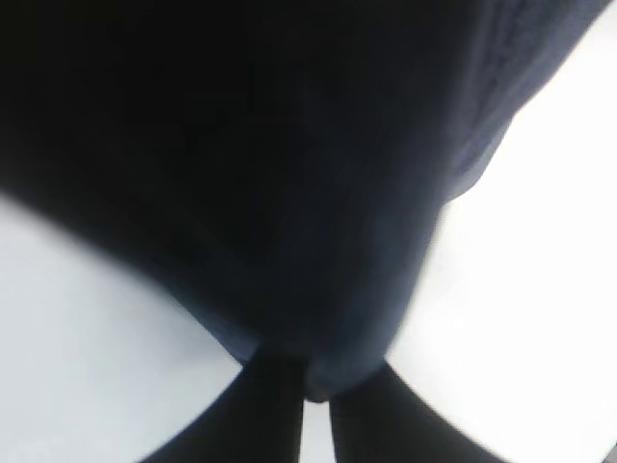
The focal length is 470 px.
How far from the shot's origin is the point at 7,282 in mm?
159

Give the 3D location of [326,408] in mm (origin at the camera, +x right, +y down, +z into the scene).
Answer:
(6, 65, 162)

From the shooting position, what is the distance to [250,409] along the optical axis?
7.5 cm

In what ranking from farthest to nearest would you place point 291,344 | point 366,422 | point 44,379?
point 44,379, point 291,344, point 366,422

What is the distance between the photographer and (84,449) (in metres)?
0.15

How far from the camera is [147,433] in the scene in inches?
6.09

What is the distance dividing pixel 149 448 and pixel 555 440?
14.0 cm

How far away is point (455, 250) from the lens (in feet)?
0.59

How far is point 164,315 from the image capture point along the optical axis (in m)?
0.16

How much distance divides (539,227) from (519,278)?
0.02 meters

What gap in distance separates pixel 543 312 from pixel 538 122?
0.249ft

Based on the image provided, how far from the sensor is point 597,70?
20.4cm

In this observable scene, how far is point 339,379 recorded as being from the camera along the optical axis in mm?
86

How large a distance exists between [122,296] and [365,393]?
11.0 centimetres

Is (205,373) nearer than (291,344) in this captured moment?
No

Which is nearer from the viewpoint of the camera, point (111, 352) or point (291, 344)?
point (291, 344)

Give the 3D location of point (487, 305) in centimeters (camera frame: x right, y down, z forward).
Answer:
(6.7, 3.4, 17.8)
